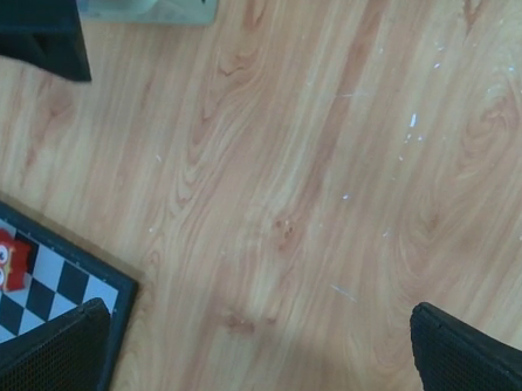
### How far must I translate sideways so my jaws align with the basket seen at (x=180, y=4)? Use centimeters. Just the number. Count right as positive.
-6.3

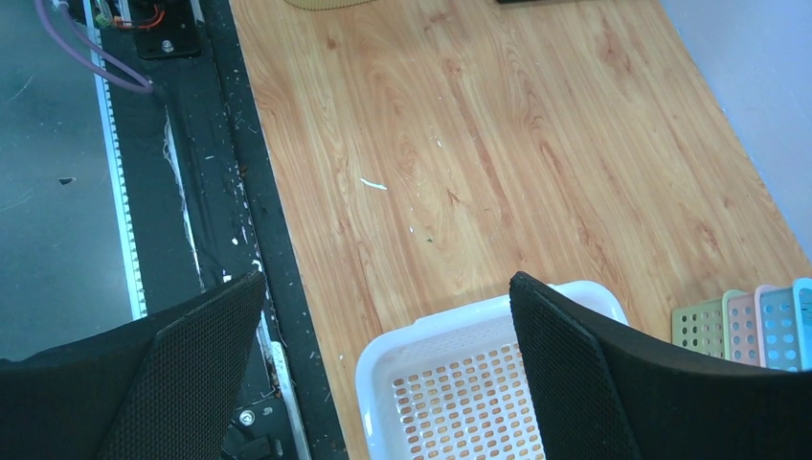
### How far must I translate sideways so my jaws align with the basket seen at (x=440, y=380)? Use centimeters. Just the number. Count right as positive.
4.7

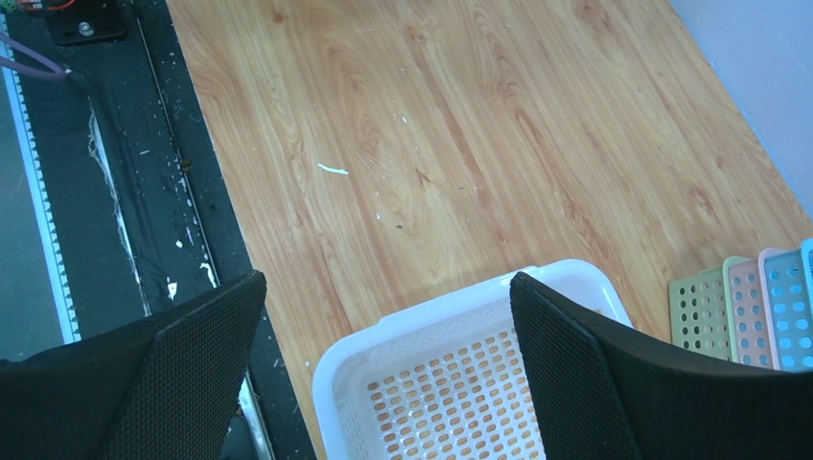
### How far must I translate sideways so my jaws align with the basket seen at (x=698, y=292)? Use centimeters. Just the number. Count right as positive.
32.3

